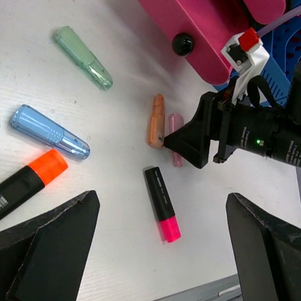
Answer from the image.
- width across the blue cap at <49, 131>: 0.024 m
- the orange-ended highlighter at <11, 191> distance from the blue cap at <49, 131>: 0.072 m
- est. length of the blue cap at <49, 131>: 0.086 m
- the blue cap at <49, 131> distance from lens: 0.277 m
